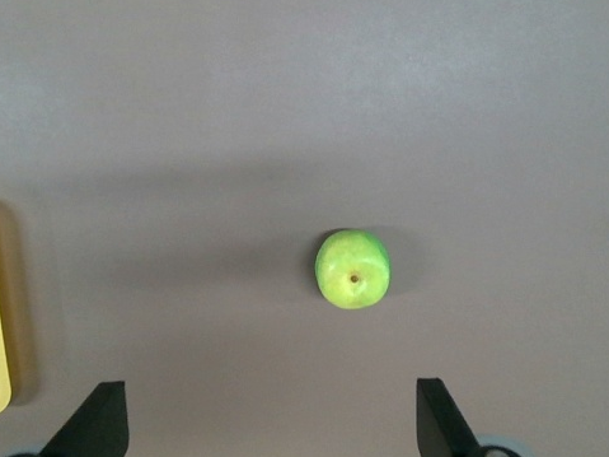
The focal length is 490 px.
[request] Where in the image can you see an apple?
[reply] column 352, row 269
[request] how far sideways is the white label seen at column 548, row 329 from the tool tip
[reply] White label not found.
